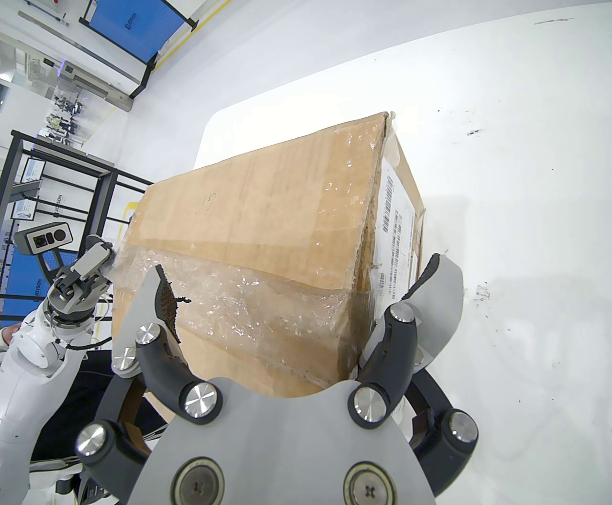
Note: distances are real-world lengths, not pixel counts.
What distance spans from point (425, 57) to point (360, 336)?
0.356 m

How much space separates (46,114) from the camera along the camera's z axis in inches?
133.38

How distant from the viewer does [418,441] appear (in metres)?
0.067

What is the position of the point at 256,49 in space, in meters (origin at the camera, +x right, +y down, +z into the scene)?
(-0.238, -1.559, 1.711)

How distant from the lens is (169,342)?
8.1 cm

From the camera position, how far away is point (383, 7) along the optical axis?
3.443 ft

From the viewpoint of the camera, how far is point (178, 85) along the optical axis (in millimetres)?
2579

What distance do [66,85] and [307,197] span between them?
17.257 feet

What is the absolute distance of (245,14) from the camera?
1.932 m

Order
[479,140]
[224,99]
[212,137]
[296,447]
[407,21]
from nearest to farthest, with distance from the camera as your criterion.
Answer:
[296,447] → [479,140] → [212,137] → [407,21] → [224,99]

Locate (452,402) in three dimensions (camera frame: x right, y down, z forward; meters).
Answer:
(0.153, 0.140, 0.198)

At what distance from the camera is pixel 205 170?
0.222 m

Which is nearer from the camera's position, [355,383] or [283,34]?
[355,383]

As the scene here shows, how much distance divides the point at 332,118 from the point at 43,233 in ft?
1.480

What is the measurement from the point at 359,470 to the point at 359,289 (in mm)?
74

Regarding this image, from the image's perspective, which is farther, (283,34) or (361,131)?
(283,34)

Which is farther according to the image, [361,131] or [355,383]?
[361,131]

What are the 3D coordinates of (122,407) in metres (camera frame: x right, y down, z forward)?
(-0.051, 0.049, 0.070)

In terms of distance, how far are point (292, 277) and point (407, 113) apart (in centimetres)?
27.4

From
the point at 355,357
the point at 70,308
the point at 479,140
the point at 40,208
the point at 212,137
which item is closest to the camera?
the point at 355,357

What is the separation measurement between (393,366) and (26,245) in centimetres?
45.4

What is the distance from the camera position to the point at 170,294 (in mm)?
108

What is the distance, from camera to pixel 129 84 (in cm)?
344.1
